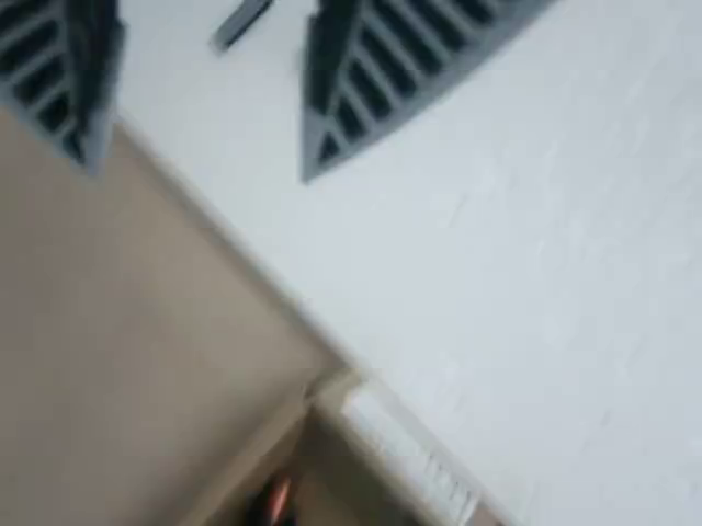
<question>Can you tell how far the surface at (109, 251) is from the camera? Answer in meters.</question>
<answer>0.301 meters.</answer>
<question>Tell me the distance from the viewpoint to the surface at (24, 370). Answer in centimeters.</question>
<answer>27.6 centimeters.</answer>
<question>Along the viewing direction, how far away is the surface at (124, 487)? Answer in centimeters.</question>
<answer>27.4 centimeters.</answer>
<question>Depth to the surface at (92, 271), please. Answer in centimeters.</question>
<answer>29.6 centimeters.</answer>
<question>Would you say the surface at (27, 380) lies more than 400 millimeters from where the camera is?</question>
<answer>No.</answer>
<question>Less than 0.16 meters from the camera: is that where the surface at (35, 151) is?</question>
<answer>No.</answer>
